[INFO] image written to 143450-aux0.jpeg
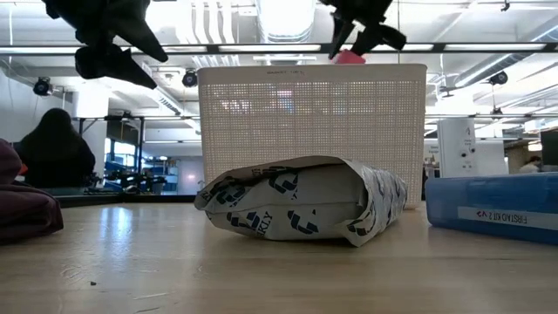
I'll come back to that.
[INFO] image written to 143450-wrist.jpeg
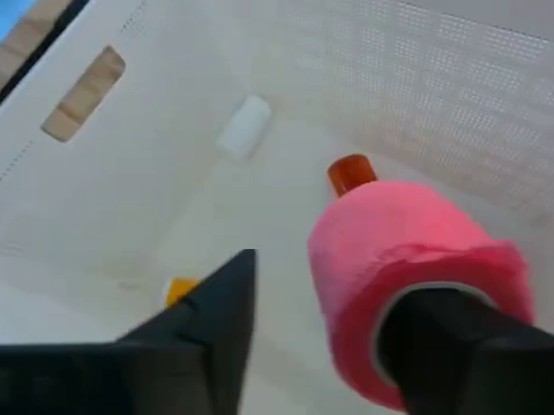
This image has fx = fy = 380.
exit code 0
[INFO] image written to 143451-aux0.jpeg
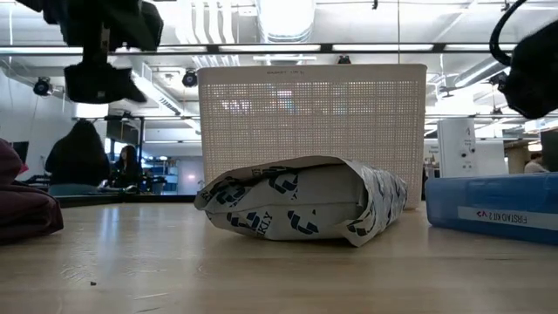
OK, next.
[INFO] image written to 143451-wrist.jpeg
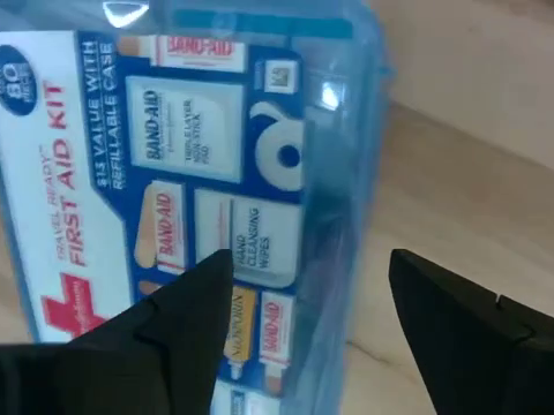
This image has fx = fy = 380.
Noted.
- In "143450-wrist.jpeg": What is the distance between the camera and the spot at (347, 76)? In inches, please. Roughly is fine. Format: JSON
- {"value_in": 13}
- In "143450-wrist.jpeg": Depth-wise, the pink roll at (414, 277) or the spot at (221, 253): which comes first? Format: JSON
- {"value": "pink roll at (414, 277)"}
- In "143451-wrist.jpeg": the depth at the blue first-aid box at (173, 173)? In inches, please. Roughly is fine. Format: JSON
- {"value_in": 5}
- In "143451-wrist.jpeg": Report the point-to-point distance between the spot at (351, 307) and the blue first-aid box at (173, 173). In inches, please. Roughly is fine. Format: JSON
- {"value_in": 3}
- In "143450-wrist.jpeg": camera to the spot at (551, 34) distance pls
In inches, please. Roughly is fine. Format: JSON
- {"value_in": 8}
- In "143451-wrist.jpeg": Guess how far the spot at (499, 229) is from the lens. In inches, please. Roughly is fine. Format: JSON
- {"value_in": 4}
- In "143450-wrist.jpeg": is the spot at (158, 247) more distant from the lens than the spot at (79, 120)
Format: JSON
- {"value": true}
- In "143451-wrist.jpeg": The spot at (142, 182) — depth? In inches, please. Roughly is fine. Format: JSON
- {"value_in": 5}
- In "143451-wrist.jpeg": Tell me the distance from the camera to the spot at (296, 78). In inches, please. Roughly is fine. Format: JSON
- {"value_in": 4}
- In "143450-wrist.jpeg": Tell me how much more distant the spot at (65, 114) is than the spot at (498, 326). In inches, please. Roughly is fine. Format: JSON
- {"value_in": 9}
